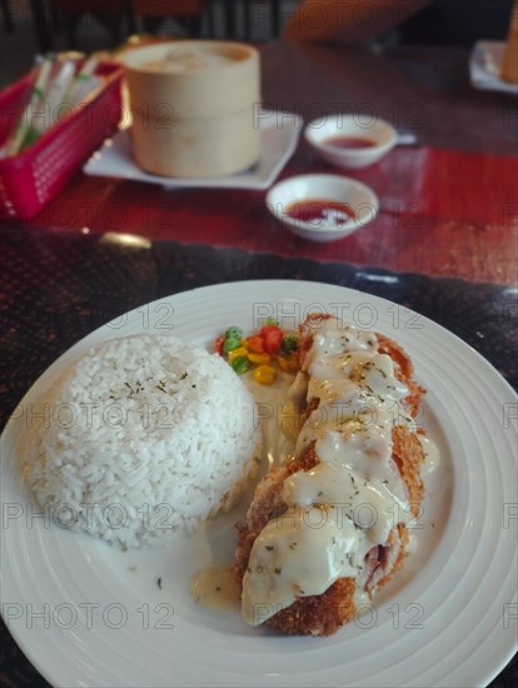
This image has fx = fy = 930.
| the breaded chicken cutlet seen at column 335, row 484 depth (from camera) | 46 centimetres |
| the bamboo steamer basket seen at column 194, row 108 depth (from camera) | 66 centimetres |
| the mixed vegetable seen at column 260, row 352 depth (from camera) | 57 centimetres |
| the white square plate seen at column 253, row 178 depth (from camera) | 70 centimetres |
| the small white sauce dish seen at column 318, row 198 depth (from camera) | 68 centimetres |
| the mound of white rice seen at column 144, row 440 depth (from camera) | 50 centimetres |
